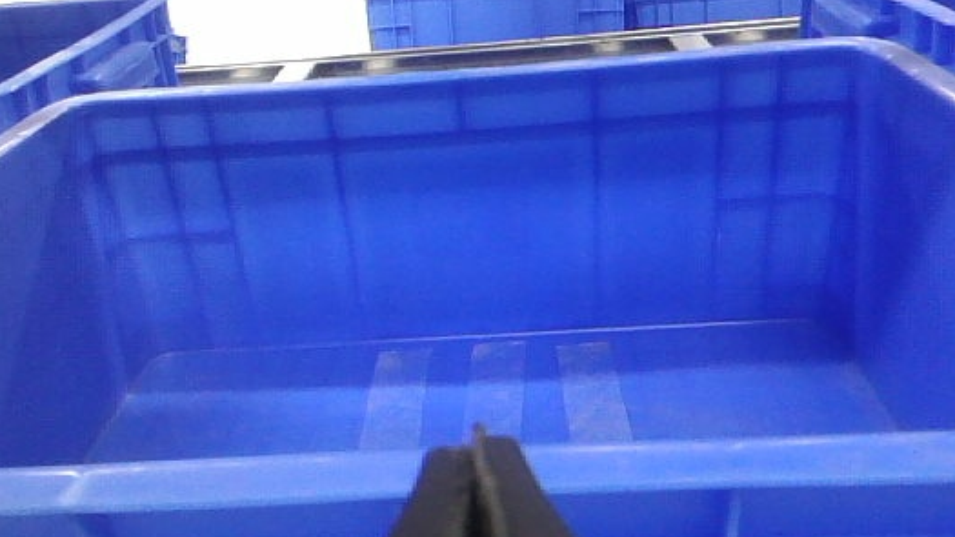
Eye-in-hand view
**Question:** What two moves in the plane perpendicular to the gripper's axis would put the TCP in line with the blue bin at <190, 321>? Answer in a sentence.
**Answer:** To center the blue bin at <190, 321> on the tool axis, the gripper moves 6.5 inches left and 5.8 inches down.

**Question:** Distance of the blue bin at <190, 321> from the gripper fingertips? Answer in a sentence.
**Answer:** The gap between the jaw tips and the blue bin at <190, 321> is about 17.6 inches.

